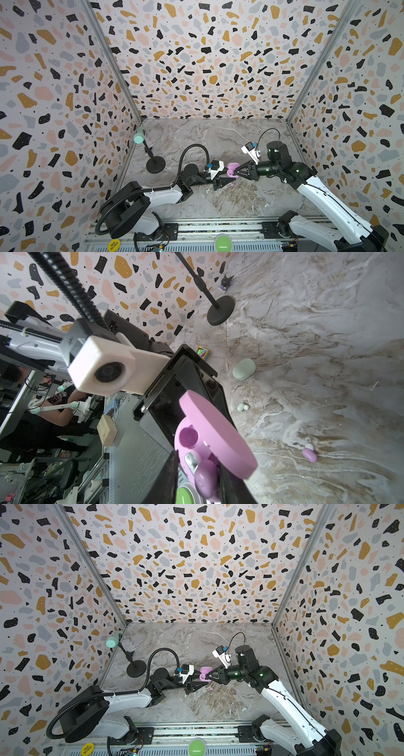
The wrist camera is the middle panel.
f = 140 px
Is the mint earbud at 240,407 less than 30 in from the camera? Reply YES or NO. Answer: YES
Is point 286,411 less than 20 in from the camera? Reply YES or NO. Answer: YES
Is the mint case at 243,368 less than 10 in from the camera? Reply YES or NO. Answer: NO
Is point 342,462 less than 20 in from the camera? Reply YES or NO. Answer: YES
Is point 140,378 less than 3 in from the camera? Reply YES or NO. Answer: NO
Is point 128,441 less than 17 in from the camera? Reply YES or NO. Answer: NO
